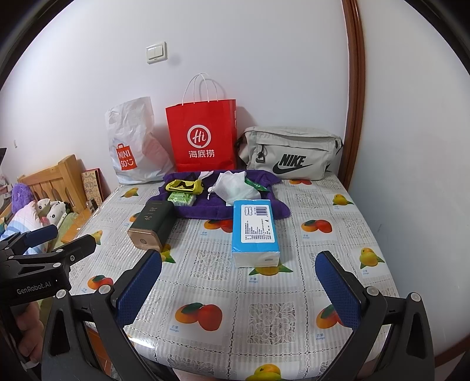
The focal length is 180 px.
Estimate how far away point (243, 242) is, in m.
0.331
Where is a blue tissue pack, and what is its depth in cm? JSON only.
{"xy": [255, 231], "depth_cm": 35.2}
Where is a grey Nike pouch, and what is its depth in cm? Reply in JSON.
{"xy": [291, 152], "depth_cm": 58.1}
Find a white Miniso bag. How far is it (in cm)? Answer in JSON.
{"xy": [132, 144], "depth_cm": 52.0}
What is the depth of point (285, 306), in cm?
27.0
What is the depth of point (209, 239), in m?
0.414
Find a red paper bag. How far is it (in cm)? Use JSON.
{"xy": [203, 135], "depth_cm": 58.1}
